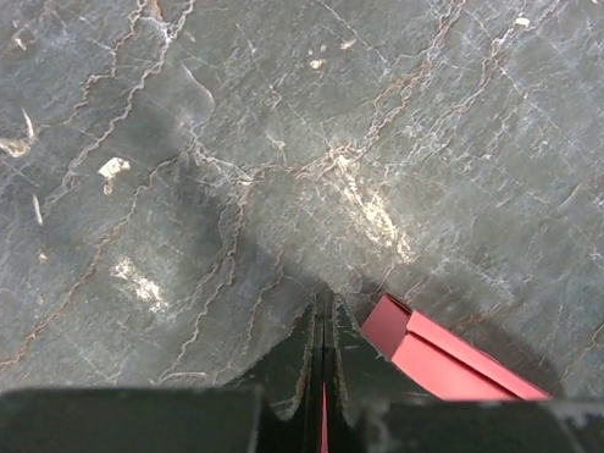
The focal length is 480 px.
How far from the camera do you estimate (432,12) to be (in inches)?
5.59

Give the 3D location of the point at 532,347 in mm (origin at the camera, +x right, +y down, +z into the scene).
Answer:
(84, 44, 167)

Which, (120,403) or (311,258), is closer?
(120,403)

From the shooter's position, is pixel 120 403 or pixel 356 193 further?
pixel 356 193

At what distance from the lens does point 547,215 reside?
15.9 cm

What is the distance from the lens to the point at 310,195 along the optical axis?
0.477 feet

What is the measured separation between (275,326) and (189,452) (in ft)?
0.382

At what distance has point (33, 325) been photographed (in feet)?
0.458

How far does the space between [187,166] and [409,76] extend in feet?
0.233

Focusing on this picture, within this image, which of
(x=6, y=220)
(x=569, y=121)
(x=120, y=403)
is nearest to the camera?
(x=120, y=403)

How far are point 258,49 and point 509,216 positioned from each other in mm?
96

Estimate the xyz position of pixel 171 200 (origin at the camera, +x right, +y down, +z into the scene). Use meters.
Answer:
(-0.037, -0.007, 0.140)

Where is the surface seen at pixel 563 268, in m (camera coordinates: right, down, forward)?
(0.093, 0.015, 0.164)

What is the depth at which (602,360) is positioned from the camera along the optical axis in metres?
0.173

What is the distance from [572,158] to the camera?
0.515ft

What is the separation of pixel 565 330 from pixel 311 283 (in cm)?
9.8

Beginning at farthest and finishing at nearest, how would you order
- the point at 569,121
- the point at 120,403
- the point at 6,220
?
the point at 569,121
the point at 6,220
the point at 120,403

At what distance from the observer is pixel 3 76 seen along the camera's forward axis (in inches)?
5.04

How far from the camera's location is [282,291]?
149mm

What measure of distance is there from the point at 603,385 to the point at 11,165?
214 mm

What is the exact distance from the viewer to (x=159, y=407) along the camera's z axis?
0.038 meters

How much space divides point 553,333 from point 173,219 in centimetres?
13.8

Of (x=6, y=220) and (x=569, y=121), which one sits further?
(x=569, y=121)
